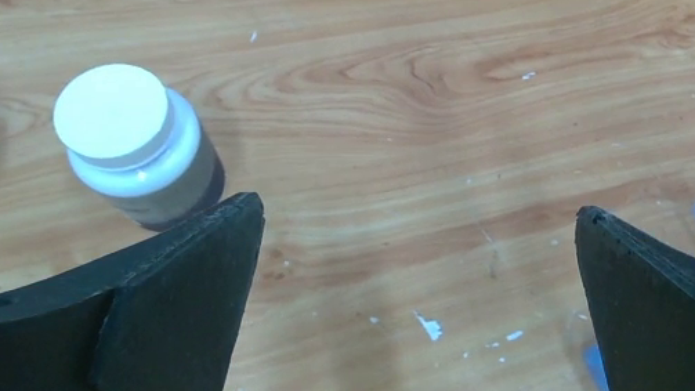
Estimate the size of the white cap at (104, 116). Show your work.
Real span ≈ 4.0 cm
Edges: (54, 116), (172, 116)
Span in pixels = 172 − 54 = 118 px
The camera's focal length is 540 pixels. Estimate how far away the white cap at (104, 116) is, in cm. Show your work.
Distance from the camera = focal length × real span ÷ span in pixels = 540 × 4.0 ÷ 118 = 18.3 cm
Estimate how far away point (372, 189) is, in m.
0.287
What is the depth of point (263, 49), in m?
0.312
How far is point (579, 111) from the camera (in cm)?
32.4
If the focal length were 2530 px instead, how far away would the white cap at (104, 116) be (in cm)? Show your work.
Distance from the camera = focal length × real span ÷ span in pixels = 2530 × 4.0 ÷ 118 = 85.8 cm
